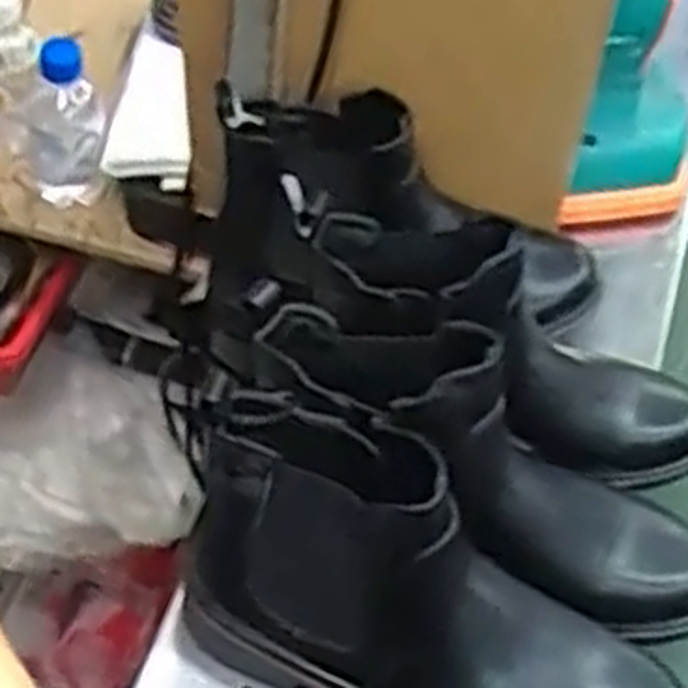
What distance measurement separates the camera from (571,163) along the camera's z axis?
0.906m

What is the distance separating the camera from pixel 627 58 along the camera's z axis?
869mm

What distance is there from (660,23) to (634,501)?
1.017 ft

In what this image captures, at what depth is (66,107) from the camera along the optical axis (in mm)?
916

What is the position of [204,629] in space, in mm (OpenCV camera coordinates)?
(-74, 152, 654)

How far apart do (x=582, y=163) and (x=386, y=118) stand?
0.219m

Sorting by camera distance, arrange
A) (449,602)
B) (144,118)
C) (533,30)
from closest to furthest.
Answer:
(449,602) → (533,30) → (144,118)

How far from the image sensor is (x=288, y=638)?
62.4cm

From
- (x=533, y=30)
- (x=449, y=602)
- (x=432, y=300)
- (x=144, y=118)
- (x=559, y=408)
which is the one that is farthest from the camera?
(x=144, y=118)

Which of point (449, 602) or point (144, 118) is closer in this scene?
point (449, 602)

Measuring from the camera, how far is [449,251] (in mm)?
686

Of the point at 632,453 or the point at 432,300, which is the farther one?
the point at 632,453

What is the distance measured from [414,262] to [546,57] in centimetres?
27.9

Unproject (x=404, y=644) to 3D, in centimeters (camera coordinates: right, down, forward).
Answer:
(2.9, 14.2, 58.7)

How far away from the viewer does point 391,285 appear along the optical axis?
670 mm

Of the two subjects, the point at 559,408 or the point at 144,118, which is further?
the point at 144,118

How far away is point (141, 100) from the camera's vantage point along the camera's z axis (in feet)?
3.394

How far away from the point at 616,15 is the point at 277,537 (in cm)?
43.4

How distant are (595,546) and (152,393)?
0.522m

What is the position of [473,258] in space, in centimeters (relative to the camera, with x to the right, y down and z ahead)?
(6.7, -4.4, 67.5)

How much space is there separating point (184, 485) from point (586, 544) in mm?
481

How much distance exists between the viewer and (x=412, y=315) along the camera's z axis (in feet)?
2.165

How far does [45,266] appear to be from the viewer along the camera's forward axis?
3.288ft
